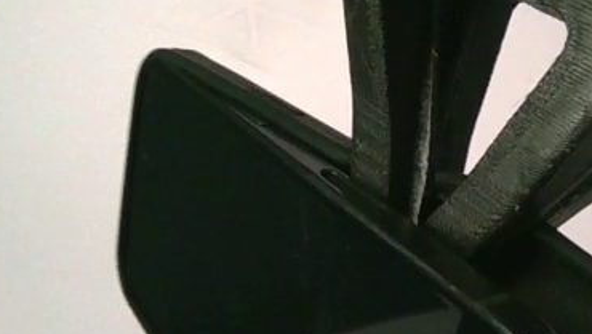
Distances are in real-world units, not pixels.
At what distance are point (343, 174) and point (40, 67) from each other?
53.9 centimetres

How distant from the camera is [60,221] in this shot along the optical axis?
590 mm

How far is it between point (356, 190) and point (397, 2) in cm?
3.3

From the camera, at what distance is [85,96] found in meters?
0.593

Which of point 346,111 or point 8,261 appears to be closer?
point 346,111

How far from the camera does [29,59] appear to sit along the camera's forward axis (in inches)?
24.27

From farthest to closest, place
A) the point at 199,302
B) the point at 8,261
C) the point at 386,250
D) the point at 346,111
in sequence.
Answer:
1. the point at 8,261
2. the point at 346,111
3. the point at 199,302
4. the point at 386,250

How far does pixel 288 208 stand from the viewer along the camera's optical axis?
0.432ft

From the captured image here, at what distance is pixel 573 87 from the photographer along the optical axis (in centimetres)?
8.5

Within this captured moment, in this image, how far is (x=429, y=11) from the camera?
0.116 metres

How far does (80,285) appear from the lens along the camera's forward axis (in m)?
0.577

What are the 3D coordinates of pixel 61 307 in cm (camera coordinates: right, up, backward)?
(-18.1, -11.0, -58.2)

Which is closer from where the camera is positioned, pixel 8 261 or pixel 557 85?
pixel 557 85

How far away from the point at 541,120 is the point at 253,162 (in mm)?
66

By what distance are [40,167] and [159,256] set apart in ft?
1.501

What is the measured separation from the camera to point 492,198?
0.101 meters

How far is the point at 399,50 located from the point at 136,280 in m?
0.106

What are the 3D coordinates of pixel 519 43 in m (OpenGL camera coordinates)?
(0.157, 0.087, -0.468)

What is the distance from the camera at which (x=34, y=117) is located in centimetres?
60.9

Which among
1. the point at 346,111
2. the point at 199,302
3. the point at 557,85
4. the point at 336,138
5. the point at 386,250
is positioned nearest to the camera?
the point at 557,85

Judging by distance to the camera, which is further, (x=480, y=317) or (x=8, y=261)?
(x=8, y=261)

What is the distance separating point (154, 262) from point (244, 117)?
0.053 m

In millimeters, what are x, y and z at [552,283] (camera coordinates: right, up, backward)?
(40, -18, -104)
